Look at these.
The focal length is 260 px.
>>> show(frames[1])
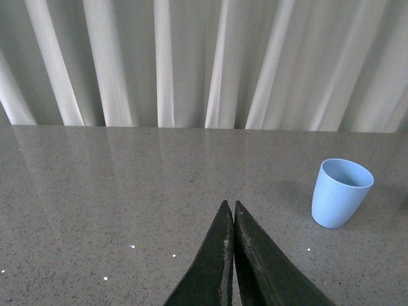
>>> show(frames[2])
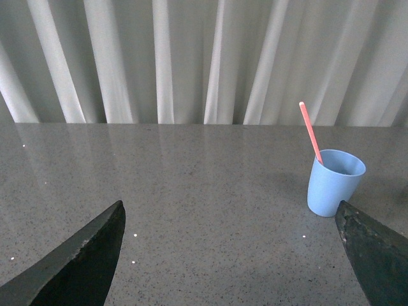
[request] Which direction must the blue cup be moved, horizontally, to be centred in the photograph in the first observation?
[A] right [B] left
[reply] [B]
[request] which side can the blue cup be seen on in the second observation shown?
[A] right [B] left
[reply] [A]
